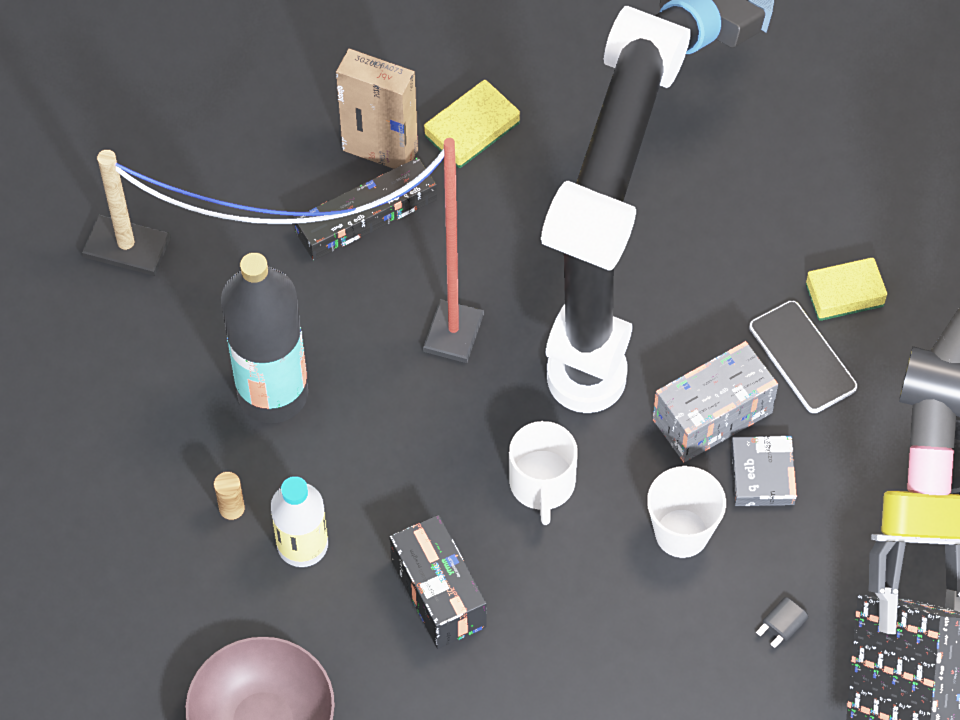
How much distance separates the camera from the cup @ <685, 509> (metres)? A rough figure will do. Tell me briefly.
Approximately 3.3 m.
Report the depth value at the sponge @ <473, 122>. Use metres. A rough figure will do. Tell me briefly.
It's 3.5 m away.
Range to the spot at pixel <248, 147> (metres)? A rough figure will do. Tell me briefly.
Roughly 3.5 m.
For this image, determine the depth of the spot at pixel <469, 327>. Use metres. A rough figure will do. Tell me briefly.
That's 3.4 m.
